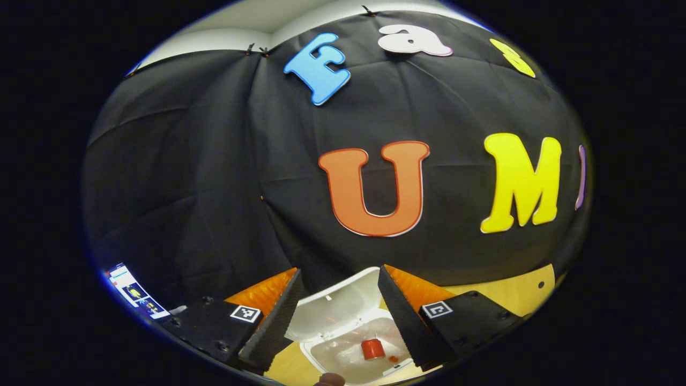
1. Give the 3D distance separating point [301, 247] and point [456, 194]. I need it in centimetres. Digits only.
56.7
2. Given point [265, 264] and point [216, 182], return the one closer to the camera.
point [216, 182]
3. Where along the depth axis is point [259, 290], counting from the camera? I need it in centimetres. Digits only.
9.2
4. i need the depth for point [456, 194]
I need it in centimetres. Digits only.
36.3
5. Could you estimate how far point [206, 206] is from the camera? I need it in centimetres. Digits only.
46.4
6. Quick one: point [301, 247] or point [303, 176], which is farther out from the camera?
point [301, 247]
7. Distance of point [303, 176] relative to point [265, 264]? I need it in centimetres. Digits only.
43.4
